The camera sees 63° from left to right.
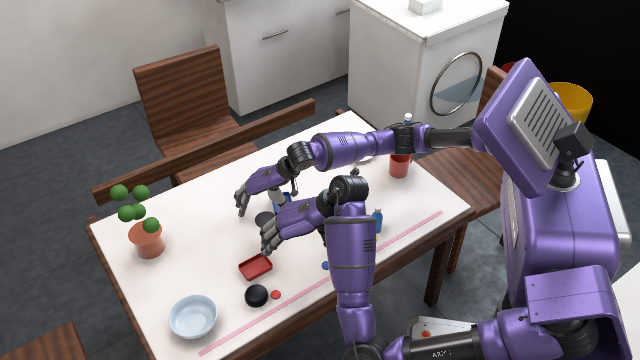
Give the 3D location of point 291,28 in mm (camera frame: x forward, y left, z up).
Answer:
(3599, 197, 1046)

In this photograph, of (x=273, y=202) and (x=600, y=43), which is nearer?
(x=273, y=202)

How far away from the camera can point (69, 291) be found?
2748 millimetres

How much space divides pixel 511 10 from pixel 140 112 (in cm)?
282.1

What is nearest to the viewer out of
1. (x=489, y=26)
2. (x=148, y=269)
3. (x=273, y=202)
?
(x=148, y=269)

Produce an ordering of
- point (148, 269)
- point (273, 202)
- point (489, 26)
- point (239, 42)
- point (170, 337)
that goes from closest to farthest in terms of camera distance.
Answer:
point (170, 337) → point (148, 269) → point (273, 202) → point (489, 26) → point (239, 42)

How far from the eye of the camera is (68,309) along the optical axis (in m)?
2.669

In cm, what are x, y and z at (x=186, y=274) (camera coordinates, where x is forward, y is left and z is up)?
(191.1, 49.0, -34.7)

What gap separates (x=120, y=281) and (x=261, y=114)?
2.151m

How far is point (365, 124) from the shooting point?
2540 mm

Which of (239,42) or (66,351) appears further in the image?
(239,42)

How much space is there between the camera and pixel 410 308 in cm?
264.9

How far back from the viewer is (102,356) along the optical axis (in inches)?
97.67

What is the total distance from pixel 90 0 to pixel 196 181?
1.871 meters

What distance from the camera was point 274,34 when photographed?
350.0 centimetres

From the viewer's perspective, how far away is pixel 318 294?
1.842 m

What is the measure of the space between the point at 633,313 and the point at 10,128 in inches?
154.50

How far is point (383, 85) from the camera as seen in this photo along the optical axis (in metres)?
3.395

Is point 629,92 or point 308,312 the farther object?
point 629,92

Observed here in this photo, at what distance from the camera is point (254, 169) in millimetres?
2316

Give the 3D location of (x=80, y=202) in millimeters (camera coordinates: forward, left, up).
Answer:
(3218, 1479, -139)

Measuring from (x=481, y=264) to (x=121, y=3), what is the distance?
283.6 cm

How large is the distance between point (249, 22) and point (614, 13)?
2257 millimetres
